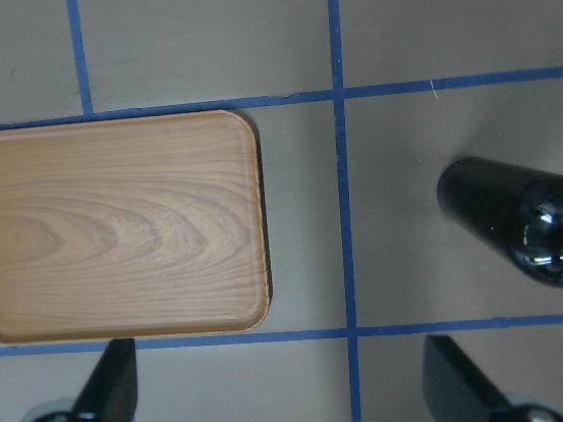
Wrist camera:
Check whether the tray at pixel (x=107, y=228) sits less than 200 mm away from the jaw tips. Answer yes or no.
No
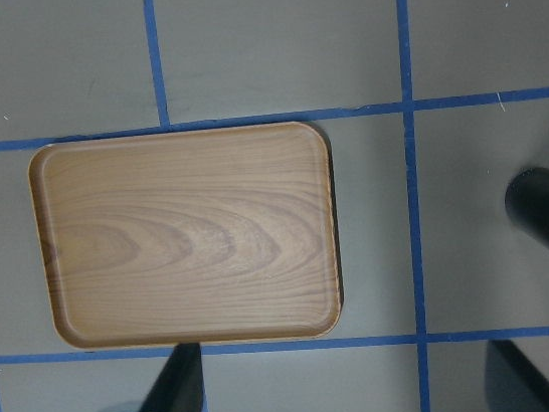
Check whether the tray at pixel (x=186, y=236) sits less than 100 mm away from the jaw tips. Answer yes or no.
No
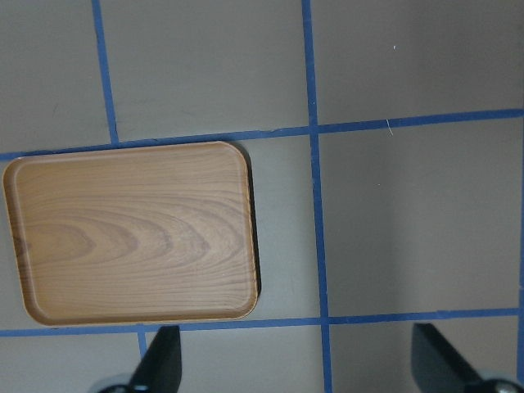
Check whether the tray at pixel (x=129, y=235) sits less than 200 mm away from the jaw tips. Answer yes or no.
No
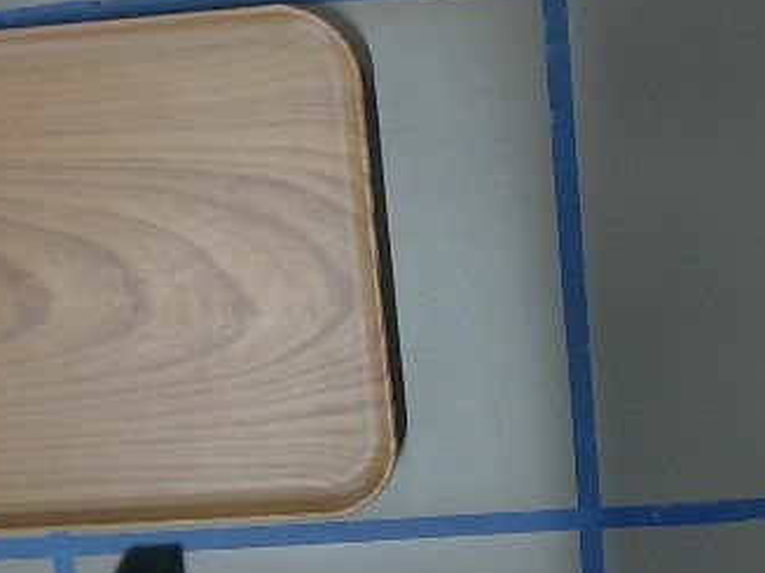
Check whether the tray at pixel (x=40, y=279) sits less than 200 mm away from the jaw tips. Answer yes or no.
No
